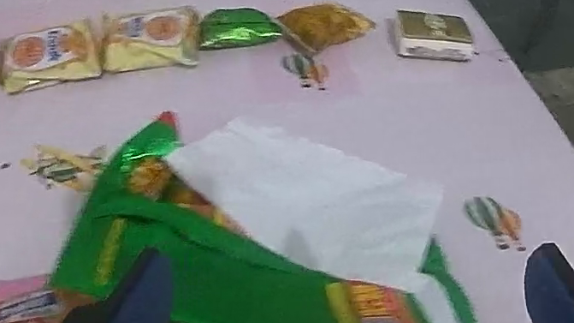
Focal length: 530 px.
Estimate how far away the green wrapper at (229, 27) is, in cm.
48.1
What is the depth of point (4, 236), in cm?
28.1
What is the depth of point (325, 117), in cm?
41.5
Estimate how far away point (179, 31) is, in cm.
43.9
